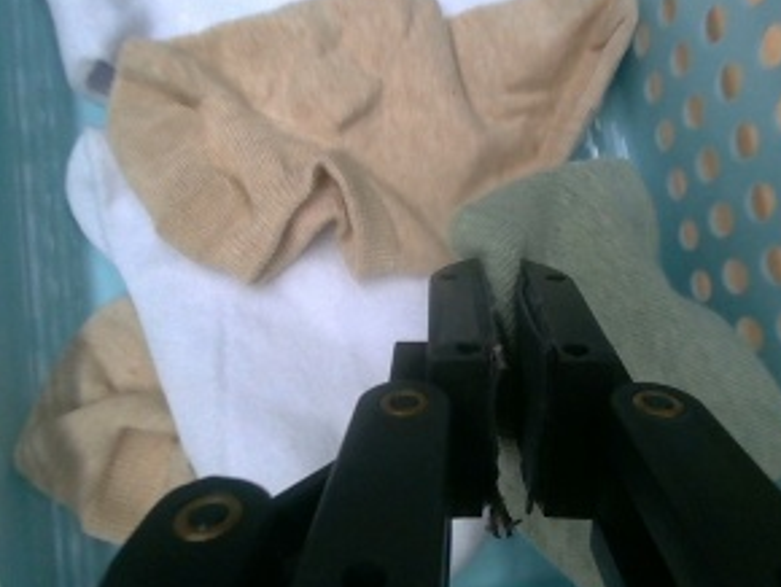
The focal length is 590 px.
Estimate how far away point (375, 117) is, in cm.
16.5
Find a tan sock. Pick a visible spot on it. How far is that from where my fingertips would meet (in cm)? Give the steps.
Where the fingertips would meet: at (483, 330), depth ≈ 11.2 cm
Tan sock: at (346, 111), depth ≈ 16.0 cm
Ahead = object depth − fingertip depth = 16.0 − 11.2 = 4.8 cm
Right of the fingertips ≈ -3.4 cm
Down from the fingertips ≈ -5.6 cm
Total distance = √(ahead² + right² + down²) = √(4.8² + (-3.4)² + (-5.6)²) = 8.1 cm
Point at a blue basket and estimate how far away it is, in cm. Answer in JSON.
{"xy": [741, 117], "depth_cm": 13.6}
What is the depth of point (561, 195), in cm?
13.3
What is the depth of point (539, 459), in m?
0.08
